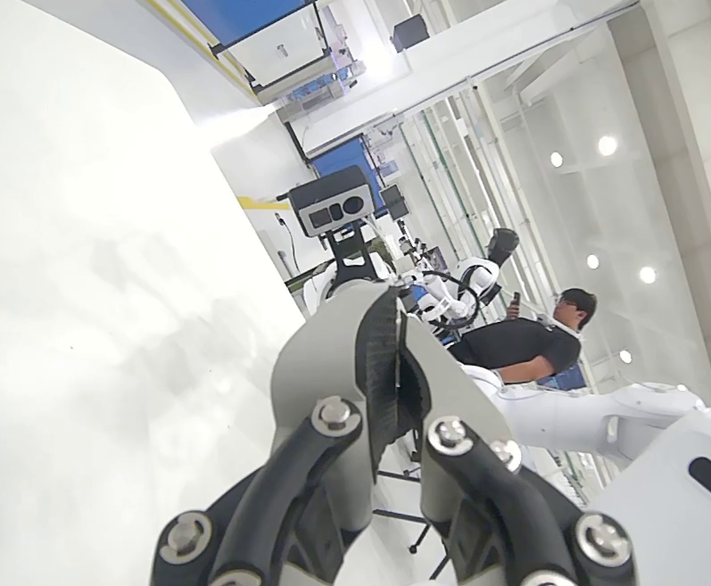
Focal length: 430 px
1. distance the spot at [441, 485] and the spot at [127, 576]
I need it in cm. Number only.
26.2
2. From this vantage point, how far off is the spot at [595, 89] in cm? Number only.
400.4
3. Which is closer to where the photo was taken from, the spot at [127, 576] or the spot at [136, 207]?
spot at [127, 576]
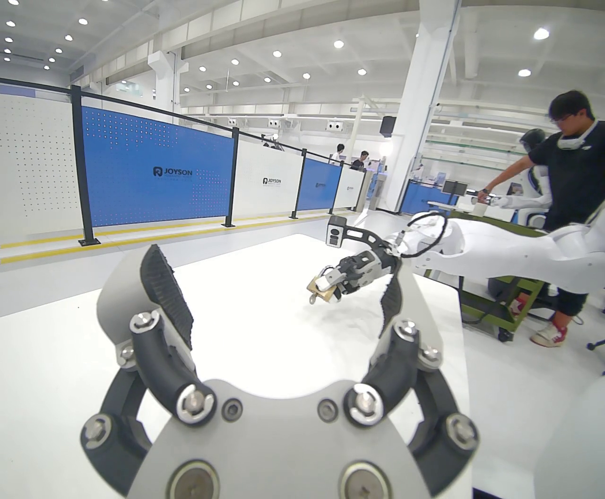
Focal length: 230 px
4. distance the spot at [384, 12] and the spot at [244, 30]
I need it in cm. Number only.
294.7
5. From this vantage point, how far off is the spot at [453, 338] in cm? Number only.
44.9
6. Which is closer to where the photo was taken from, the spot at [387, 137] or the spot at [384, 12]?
spot at [384, 12]
